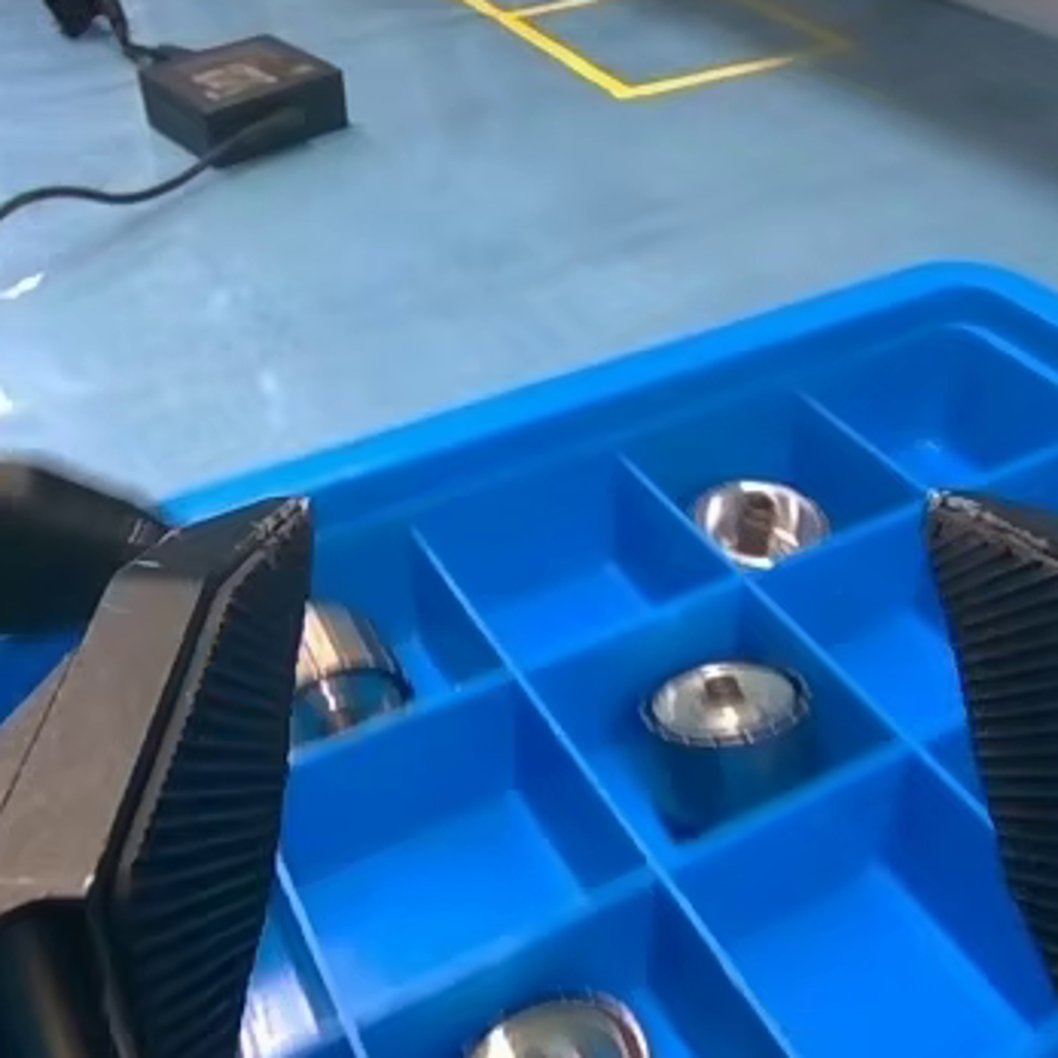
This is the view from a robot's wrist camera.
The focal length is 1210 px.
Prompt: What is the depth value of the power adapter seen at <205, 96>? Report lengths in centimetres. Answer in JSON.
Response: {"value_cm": 55.8}

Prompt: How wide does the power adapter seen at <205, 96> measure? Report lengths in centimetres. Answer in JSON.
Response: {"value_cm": 9.4}

